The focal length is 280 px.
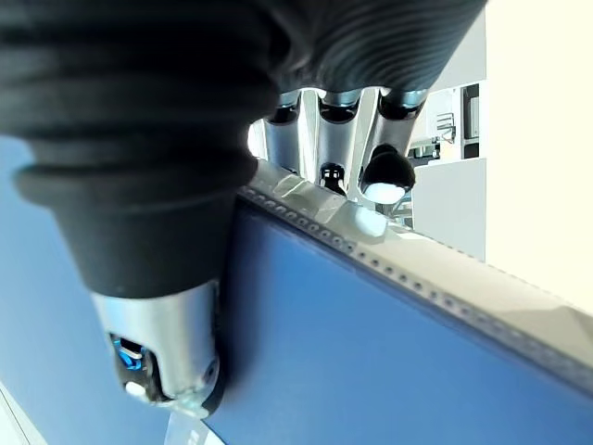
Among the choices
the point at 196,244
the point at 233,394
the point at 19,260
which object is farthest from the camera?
the point at 19,260

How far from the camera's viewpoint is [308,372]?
7.7cm

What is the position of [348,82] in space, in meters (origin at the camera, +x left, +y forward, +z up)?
(-0.018, 0.086, 0.047)

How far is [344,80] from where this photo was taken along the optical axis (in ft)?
0.279

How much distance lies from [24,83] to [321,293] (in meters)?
0.068

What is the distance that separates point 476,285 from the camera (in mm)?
66

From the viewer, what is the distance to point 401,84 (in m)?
0.088

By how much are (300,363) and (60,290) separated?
0.122 m

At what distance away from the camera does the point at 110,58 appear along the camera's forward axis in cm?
4.2

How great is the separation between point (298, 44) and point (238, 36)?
0.70 inches

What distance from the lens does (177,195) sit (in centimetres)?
5.5

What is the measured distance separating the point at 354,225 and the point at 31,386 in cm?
22.2

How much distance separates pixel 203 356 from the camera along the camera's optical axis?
0.078 m

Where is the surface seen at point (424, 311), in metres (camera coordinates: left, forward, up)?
(-0.029, 0.060, -0.017)

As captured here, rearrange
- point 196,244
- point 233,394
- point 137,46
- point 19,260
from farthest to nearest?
point 19,260, point 233,394, point 196,244, point 137,46

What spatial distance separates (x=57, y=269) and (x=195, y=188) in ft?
0.371

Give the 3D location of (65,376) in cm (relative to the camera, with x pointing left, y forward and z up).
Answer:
(11.4, 13.9, -7.2)

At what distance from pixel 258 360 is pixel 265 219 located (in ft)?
0.144

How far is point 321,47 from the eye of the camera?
0.068 m

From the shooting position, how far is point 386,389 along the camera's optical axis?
0.068 metres

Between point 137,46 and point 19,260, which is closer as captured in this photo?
point 137,46

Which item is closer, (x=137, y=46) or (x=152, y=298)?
(x=137, y=46)
